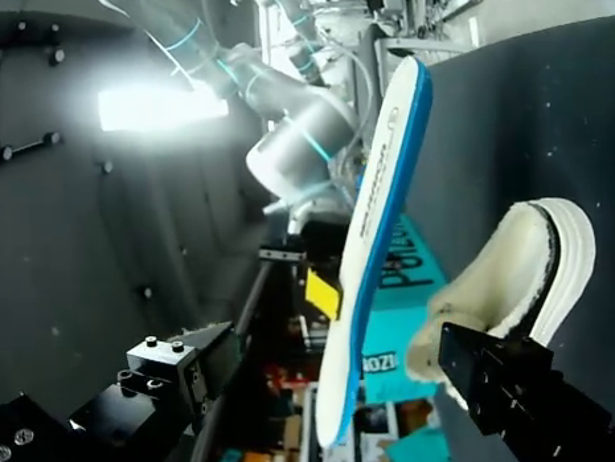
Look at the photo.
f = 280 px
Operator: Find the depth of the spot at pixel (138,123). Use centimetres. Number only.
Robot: 174
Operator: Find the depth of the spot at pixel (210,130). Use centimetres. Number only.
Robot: 418
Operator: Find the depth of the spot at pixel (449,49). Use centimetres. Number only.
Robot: 103
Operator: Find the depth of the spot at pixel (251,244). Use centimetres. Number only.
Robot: 542
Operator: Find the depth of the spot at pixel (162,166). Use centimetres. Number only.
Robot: 306
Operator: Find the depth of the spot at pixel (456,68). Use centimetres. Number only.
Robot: 31
